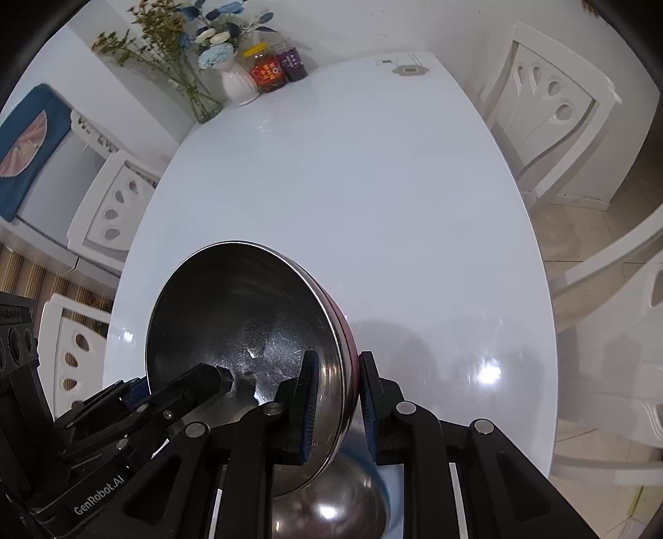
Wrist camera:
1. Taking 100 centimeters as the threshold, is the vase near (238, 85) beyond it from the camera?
No.
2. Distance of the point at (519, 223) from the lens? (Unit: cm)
Approximately 22.9 centimeters.
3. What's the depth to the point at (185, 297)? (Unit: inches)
Estimated at 5.4 inches.
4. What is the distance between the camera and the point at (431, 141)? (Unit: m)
0.300 meters or so.
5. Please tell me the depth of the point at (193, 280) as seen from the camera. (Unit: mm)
Somewhere near 133 millimeters.
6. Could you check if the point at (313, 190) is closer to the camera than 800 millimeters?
Yes.
